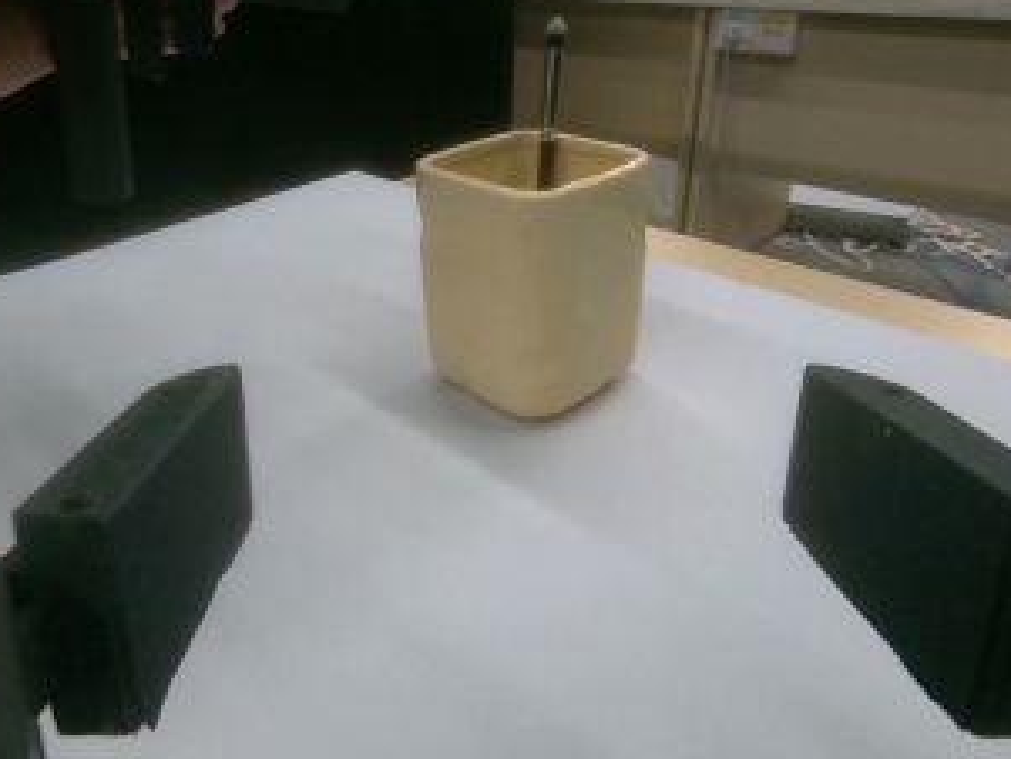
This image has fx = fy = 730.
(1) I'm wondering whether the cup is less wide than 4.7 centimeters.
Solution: no
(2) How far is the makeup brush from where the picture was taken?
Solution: approx. 35.6 centimeters
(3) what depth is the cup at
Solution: approx. 28.9 centimeters
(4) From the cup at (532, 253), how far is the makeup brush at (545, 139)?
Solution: approx. 9.5 centimeters
